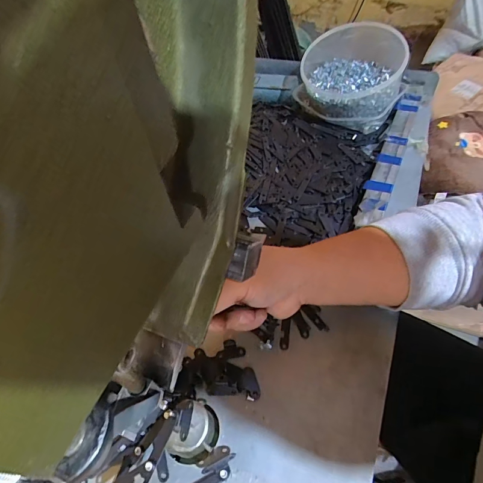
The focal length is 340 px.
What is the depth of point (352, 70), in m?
0.502
